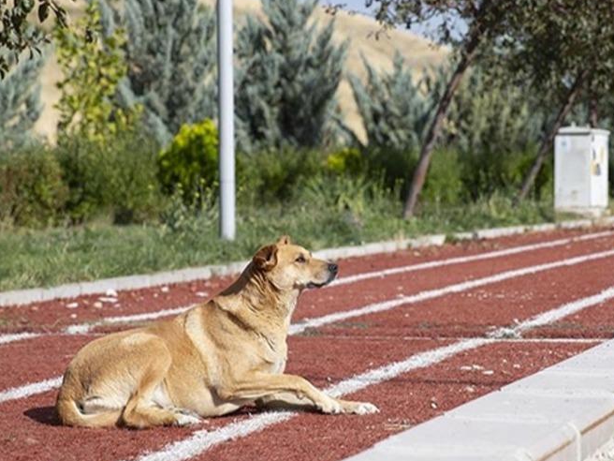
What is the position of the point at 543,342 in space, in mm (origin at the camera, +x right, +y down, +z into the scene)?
(1731, 819, 11918)

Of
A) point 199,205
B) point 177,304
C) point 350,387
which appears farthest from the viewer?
point 199,205

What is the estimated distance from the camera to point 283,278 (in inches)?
352

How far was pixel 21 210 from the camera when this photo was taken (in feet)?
96.1

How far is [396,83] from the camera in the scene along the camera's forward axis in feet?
146

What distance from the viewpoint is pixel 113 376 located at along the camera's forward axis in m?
8.62

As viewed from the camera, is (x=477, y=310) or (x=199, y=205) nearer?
(x=477, y=310)

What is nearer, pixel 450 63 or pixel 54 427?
pixel 54 427

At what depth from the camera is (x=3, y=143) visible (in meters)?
36.8

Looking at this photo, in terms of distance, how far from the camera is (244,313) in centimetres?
886

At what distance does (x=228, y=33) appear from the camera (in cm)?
2325

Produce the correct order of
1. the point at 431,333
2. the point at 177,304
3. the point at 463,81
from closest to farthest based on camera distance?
the point at 431,333 < the point at 177,304 < the point at 463,81

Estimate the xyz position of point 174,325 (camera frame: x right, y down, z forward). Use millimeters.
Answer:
(-722, 518, 8922)

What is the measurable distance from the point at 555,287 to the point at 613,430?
960cm

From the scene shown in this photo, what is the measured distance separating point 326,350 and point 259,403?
2880 mm

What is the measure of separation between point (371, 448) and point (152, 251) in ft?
47.4

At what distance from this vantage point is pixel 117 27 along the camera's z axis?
4168 centimetres

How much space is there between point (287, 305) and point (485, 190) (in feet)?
105

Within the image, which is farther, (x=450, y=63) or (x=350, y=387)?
(x=450, y=63)

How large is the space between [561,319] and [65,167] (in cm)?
1845

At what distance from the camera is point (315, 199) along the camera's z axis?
31470mm

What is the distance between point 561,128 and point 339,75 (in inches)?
275

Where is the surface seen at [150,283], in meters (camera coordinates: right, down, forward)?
(-1.80, 0.61, 18.78)
